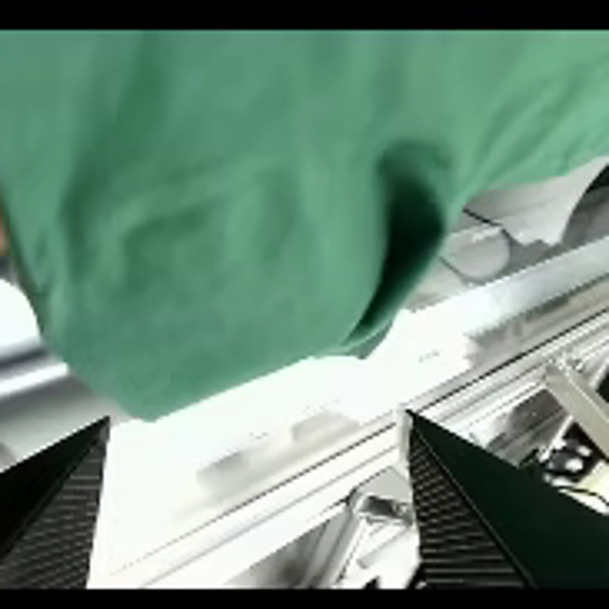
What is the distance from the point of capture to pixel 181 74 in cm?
19.3

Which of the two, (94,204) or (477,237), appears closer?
(94,204)

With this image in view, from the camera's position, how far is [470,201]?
41.8cm

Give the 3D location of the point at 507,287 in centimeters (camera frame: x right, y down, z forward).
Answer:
(11.3, -0.9, 45.3)

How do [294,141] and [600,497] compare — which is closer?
[294,141]

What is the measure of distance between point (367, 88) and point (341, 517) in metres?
0.268

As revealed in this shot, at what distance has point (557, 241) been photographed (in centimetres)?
48.7

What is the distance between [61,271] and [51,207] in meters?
0.020

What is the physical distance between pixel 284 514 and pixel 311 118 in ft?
0.714

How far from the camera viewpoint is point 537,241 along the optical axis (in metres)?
0.473

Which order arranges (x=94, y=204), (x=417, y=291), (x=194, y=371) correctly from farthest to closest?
(x=417, y=291)
(x=194, y=371)
(x=94, y=204)

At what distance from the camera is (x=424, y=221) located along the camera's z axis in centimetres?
28.6

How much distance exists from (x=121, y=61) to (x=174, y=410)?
0.133m

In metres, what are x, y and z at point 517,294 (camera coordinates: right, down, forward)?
(0.123, -0.006, 0.471)

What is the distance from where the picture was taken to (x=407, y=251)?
0.291 meters

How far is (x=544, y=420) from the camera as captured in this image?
684 mm

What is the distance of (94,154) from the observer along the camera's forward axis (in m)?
0.192

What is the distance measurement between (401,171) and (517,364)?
305mm

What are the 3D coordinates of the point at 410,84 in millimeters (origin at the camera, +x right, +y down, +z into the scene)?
(34, -71, 261)

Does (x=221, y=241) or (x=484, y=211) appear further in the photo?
(x=484, y=211)

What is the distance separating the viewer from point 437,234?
285 millimetres

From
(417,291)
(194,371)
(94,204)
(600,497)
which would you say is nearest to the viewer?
(94,204)
